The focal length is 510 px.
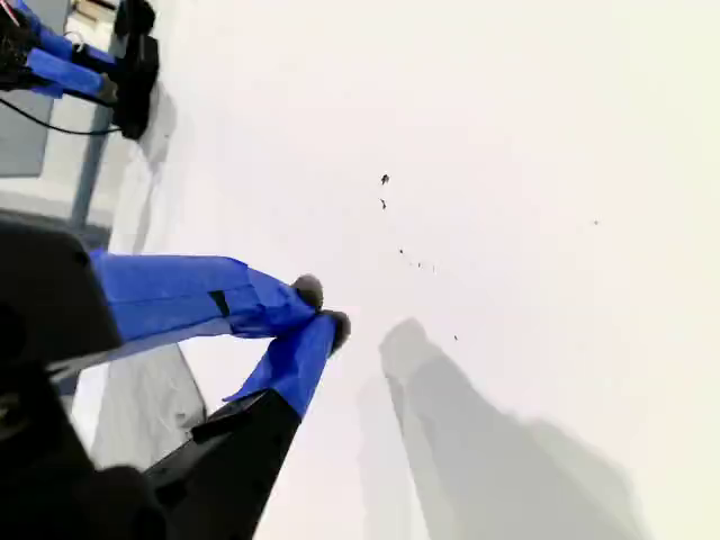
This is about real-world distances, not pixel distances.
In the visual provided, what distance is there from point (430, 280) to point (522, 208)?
36 mm

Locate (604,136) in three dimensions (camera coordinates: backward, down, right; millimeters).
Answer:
(-111, -29, 52)

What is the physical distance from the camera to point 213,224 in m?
0.328

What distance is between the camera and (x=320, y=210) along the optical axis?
0.213m

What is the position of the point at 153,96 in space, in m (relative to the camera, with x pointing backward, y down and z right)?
(-0.563, -0.191, -0.232)

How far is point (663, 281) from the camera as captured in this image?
0.097 metres

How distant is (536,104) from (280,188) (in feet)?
0.485

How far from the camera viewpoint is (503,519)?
11.9 centimetres

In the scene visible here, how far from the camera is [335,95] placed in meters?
0.217

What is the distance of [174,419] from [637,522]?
0.285 meters

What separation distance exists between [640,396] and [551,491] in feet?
0.095

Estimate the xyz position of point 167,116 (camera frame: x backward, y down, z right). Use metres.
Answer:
(-0.490, -0.147, -0.189)

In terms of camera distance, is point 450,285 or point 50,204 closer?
point 450,285

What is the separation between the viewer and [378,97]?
18.8 cm

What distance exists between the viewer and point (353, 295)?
182 millimetres

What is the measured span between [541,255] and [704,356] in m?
0.040

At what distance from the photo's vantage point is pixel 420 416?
0.145 m

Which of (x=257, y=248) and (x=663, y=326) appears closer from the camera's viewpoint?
(x=663, y=326)

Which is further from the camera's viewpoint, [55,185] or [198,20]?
[55,185]

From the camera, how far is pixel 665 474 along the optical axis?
0.092 metres

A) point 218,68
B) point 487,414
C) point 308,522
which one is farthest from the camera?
point 218,68

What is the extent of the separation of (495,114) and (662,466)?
9.2cm

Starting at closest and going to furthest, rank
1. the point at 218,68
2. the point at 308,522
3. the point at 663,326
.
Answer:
the point at 663,326, the point at 308,522, the point at 218,68
